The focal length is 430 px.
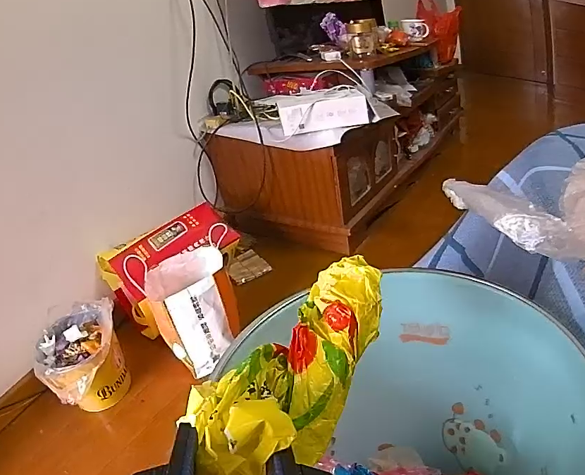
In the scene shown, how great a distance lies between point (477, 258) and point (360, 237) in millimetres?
945

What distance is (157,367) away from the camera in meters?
1.06

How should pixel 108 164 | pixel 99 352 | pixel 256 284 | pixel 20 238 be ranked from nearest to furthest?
1. pixel 99 352
2. pixel 20 238
3. pixel 108 164
4. pixel 256 284

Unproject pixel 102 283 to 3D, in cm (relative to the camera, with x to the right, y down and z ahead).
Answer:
(-56.0, 12.4, 120.1)

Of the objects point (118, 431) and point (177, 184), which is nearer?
point (118, 431)

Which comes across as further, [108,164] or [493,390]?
[108,164]

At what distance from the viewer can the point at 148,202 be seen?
4.267 feet

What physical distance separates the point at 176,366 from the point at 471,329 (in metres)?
0.93

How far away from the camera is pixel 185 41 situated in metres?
1.31

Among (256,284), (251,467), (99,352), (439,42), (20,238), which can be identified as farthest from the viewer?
(439,42)

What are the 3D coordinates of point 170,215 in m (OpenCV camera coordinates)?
(-0.391, -0.078, 1.377)

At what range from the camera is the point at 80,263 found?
113.4cm

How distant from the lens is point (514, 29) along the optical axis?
3.23m

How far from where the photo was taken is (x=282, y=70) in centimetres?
148.4

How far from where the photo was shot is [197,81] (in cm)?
137.7

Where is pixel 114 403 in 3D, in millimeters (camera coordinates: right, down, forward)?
(-442, 405, 961)

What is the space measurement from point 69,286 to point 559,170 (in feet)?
3.86

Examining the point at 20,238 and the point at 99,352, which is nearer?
the point at 99,352

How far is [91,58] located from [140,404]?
954 millimetres

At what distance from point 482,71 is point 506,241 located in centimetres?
400.7

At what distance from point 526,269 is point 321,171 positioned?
3.111 ft

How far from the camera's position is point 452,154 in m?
2.00

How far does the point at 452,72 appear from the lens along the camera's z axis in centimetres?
205.4
